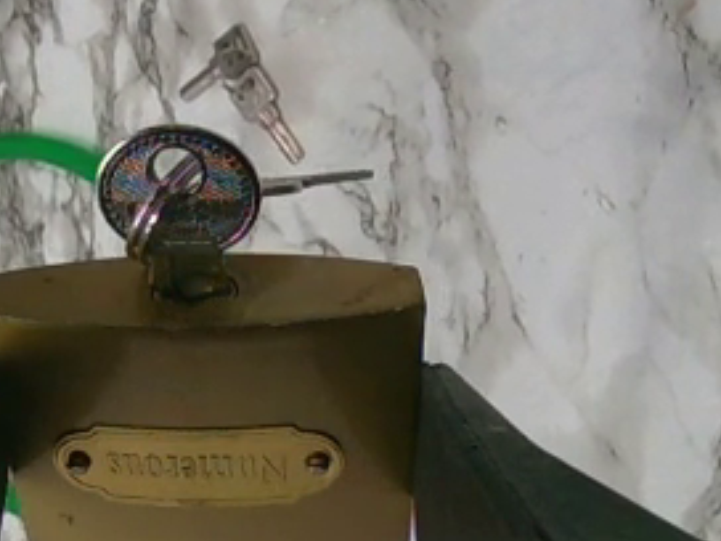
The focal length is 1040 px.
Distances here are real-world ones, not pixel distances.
The segment joining the point at 536,216 and the point at 388,486 has a length of 0.222 metres.
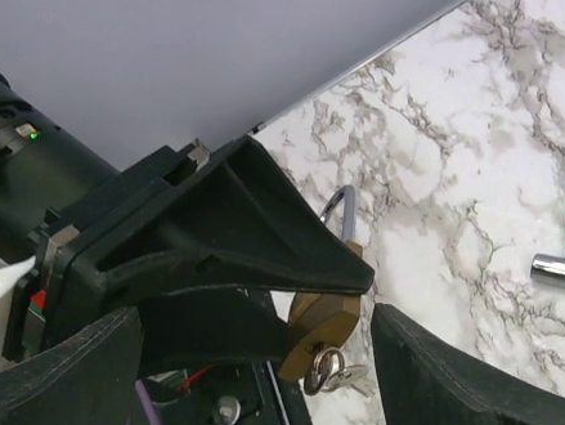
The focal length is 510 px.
The segment joining the point at 1,349 and the point at 191,323 has a length of 0.082 metres.
